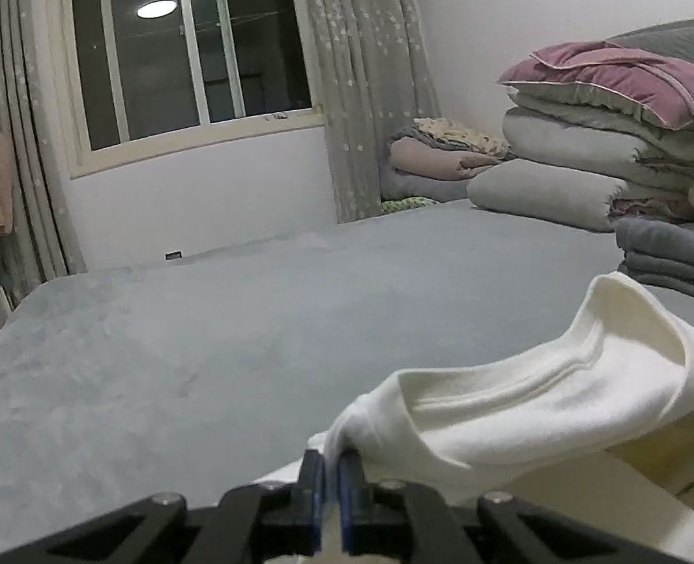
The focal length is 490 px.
Input: Determine whether the grey bed at (223,343) or the purple pillow at (627,89) is closer to the camera.
Output: the grey bed
Input: The spot at pixel (313,221) — depth, in m? Round it.
Output: 2.7 m
Input: What is the true 3D distance from the spot at pixel (77,184) to the grey bed at (223,343), in m? Round it.
Output: 2.1 m
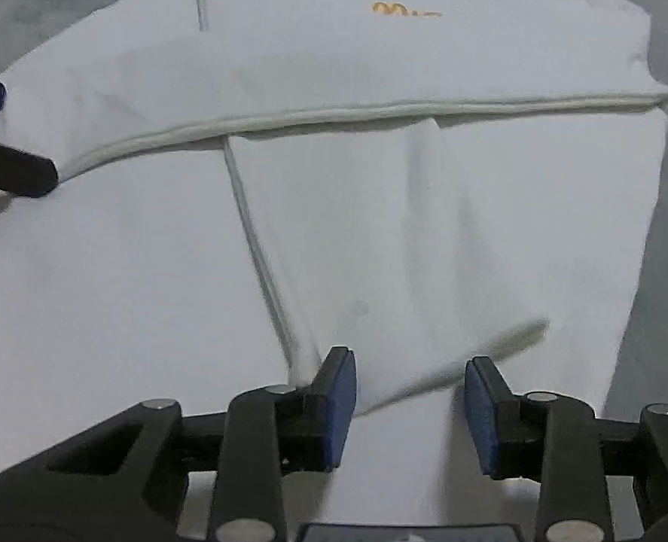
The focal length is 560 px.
Input: Determine whether the spot at pixel (35,199) or the shirt at (480,32) is closer to the camera.
Output: the spot at pixel (35,199)
Input: The spot at pixel (157,278) — depth, in m? Round it.
Output: 0.2 m
Input: What is the true 3D distance from the shirt at (480,32) to the spot at pixel (561,516), in m? Round it.
Output: 0.3 m
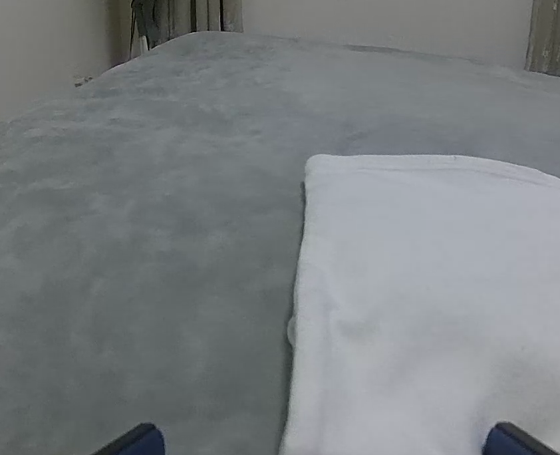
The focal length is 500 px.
Input: Determine whether the spot at pixel (404,189) or the grey bed at (62,257) is closer to the camera.
Output: the grey bed at (62,257)
Input: What is the true 3D distance from the spot at pixel (427,410) to the grey bed at (62,257), in m? Round it.
Output: 0.2 m
